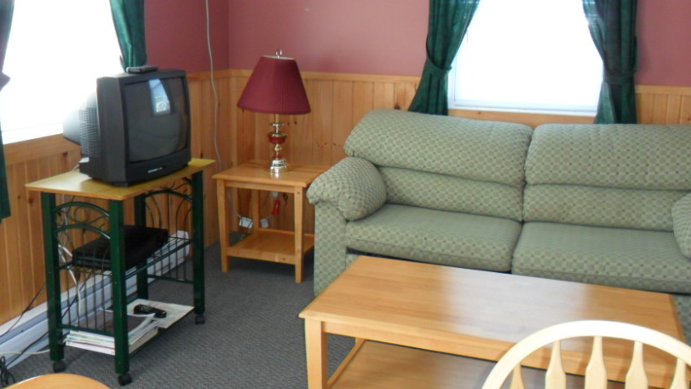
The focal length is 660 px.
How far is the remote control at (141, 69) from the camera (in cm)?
278.5
